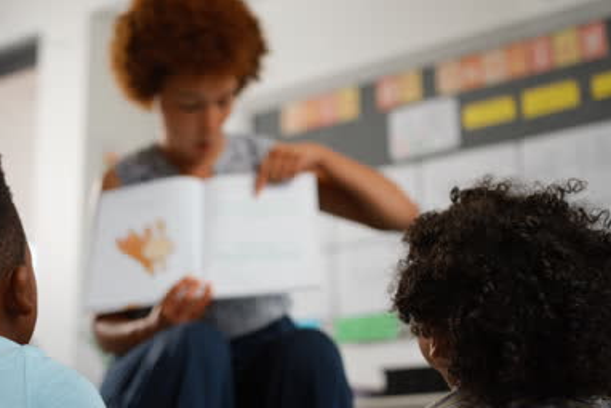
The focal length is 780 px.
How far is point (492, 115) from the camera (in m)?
2.035
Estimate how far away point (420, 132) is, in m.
2.137
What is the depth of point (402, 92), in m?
2.203
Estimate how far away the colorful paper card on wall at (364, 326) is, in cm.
210.2
